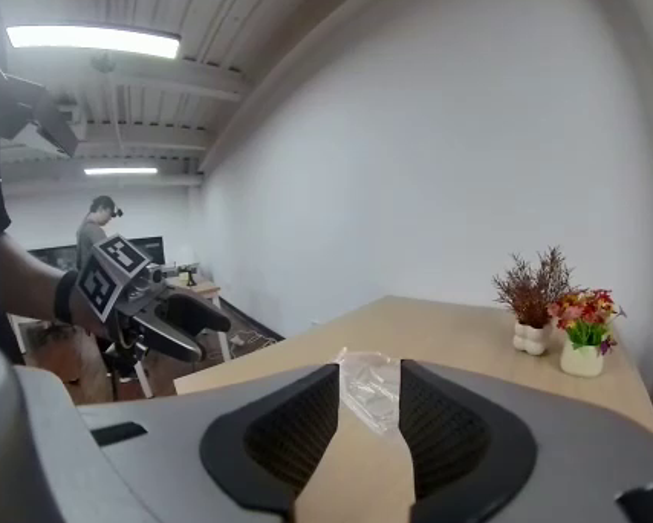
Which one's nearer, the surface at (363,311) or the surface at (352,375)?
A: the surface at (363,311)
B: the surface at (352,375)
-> B
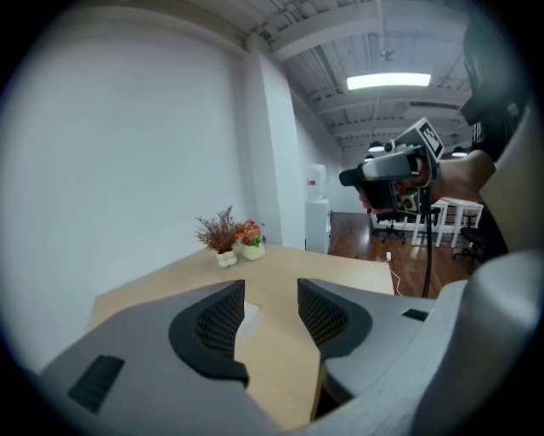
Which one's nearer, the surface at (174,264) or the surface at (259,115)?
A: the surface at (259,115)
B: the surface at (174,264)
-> B
